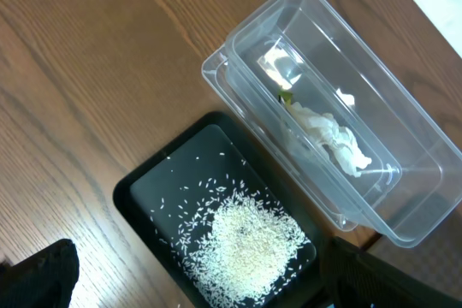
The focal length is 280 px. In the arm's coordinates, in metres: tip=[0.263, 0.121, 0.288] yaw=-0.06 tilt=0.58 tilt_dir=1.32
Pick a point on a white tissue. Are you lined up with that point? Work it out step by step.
White tissue: pixel (325, 132)
Spot straight below the gripper: (169, 201)
Gap right in the picture ≈ 0.196 m
Gap up in the picture ≈ 0.093 m
Picture right, in the arm's axes = (cos(yaw), sin(yaw)) = (cos(-0.06), sin(-0.06)) = (0.998, -0.060)
Picture up, in the arm's axes = (-sin(yaw), cos(yaw)) = (0.060, 0.998)
Move = gap right * picture right + gap up * picture up = 0.196 * (0.998, -0.060) + 0.093 * (0.060, 0.998) = (0.201, 0.081) m
New position = tip + move = (0.263, 0.121) + (0.201, 0.081) = (0.464, 0.202) m
Length of the move = sqrt(0.201^2 + 0.081^2) = 0.217 m
Lined up (within 0.02 m)? 0.217 >= 0.02, so no
